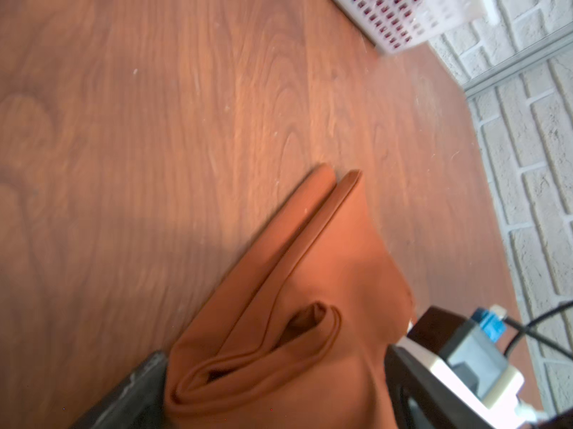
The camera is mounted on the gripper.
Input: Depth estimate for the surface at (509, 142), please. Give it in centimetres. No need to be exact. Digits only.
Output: 59
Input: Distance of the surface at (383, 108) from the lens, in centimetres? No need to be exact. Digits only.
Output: 28
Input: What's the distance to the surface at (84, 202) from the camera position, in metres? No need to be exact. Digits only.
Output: 0.09
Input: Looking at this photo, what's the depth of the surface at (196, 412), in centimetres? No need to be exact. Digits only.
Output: 8
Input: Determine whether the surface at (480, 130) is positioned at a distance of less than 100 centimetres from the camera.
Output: Yes.
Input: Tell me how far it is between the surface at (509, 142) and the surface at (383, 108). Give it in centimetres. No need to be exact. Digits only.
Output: 53
